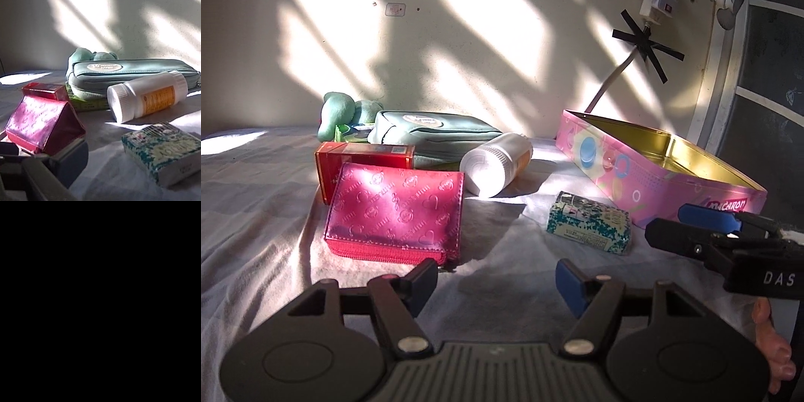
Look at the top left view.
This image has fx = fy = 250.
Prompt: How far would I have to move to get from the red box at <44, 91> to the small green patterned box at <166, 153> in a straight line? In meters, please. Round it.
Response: roughly 0.21 m

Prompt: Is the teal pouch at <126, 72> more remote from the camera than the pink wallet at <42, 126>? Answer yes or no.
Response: yes

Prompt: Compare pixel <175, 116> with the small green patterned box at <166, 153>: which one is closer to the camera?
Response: Closer: the small green patterned box at <166, 153>

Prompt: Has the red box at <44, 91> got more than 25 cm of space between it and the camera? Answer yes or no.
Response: yes

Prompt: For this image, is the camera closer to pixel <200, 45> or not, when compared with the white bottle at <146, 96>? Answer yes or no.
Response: no

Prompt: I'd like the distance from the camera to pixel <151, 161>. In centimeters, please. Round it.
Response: 20 cm.

